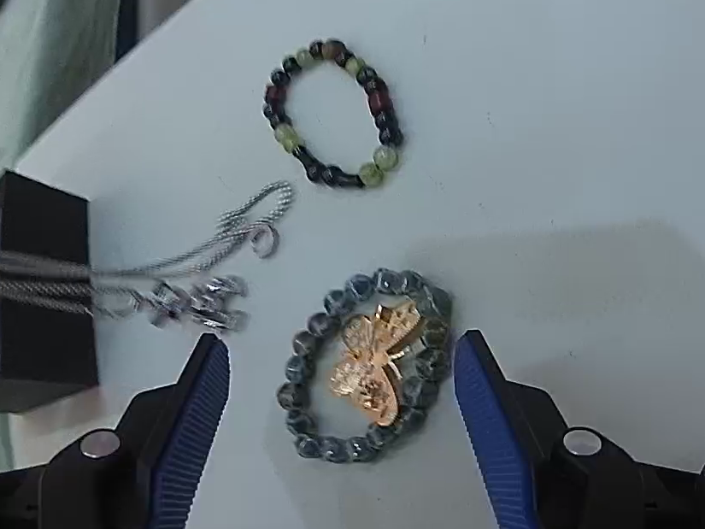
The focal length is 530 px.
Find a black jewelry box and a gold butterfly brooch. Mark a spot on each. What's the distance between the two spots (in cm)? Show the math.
Black jewelry box: at (11, 355), depth ≈ 21.2 cm
Gold butterfly brooch: at (377, 339), depth ≈ 17.0 cm
Difference in the image plane ≈ 17.3 cm
Depth difference = 21.2 − 17.0 = 4.2 cm
Straight-line distance = √(difference in the image plane² + depth difference²) = √(17.3² + 4.2²) = 17.8 cm
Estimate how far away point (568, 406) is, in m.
0.133
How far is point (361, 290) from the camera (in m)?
0.180
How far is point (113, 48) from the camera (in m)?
0.592
